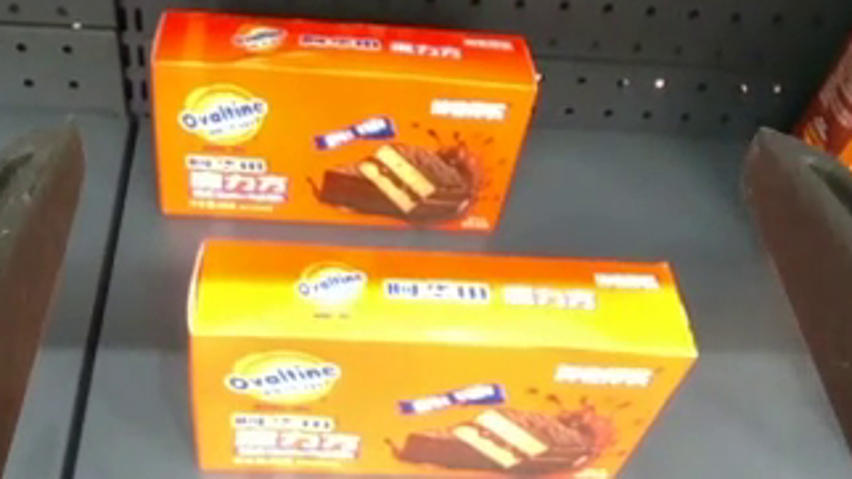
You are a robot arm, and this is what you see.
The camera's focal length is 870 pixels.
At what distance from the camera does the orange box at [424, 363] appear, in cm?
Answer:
30.6 cm
